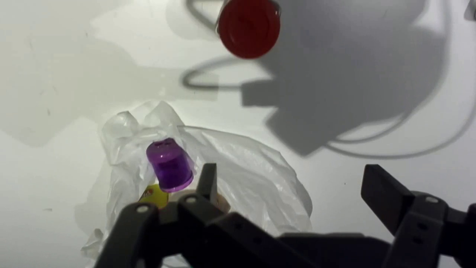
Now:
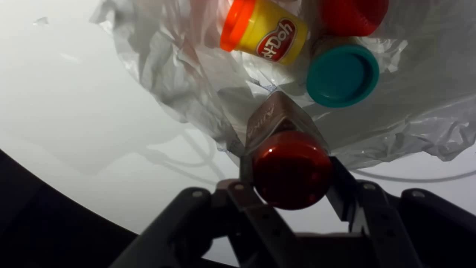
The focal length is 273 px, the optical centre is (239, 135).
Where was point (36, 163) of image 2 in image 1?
out of view
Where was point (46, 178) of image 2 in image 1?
out of view
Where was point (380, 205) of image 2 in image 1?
on the gripper
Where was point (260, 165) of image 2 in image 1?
moved
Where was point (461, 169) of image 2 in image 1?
out of view
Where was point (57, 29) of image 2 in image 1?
[55, 211]
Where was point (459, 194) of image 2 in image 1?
out of view
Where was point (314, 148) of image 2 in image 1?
moved
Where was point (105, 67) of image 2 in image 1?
[80, 229]
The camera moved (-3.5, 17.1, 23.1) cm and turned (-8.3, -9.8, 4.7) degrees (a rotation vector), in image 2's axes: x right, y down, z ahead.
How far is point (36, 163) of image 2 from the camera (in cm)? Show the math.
Same point in image 1: out of view, so can't triangulate
Depth ≈ 37.1 cm
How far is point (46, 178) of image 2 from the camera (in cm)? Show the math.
Same point in image 1: out of view, so can't triangulate
Depth ≈ 39.0 cm
